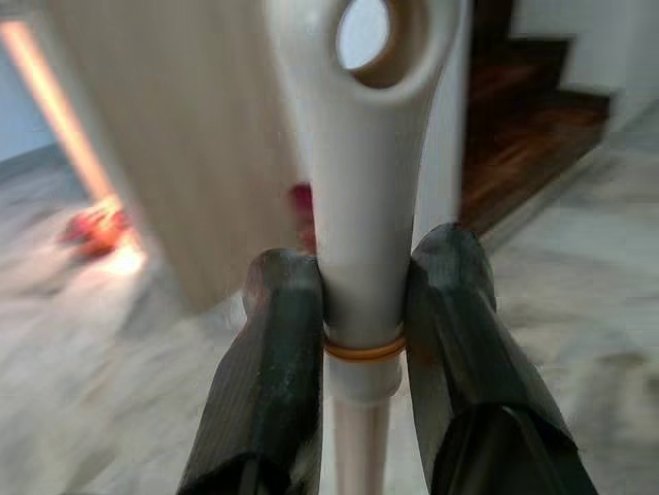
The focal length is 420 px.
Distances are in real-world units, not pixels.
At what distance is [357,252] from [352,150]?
0.068ft

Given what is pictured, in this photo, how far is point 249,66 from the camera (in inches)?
42.21

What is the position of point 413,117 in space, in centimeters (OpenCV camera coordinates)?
(1.3, -2.2, 7.0)

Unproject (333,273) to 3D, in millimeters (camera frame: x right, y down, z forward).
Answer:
(0, 6, 86)

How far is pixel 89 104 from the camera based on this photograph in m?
0.929

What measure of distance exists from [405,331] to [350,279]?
1.9cm

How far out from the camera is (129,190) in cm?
103.8

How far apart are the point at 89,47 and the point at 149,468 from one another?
0.904 meters

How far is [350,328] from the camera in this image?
92 millimetres

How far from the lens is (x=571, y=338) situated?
98.8 cm

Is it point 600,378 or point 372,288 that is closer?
point 372,288

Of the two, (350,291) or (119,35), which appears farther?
(119,35)

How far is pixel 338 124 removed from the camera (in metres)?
0.068

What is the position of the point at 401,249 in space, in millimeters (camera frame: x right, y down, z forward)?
(13, 1, 84)

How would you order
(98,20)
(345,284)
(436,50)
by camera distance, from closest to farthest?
(436,50) < (345,284) < (98,20)

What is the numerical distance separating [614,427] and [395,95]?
104.6 cm

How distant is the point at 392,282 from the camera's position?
3.45 inches

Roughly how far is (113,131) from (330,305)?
40.92 inches

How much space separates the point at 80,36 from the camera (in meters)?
0.872

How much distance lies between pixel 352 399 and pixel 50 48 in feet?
3.616

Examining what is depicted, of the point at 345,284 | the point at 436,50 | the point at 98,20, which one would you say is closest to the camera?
the point at 436,50

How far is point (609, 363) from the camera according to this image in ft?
3.052

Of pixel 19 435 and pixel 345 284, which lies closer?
pixel 345 284
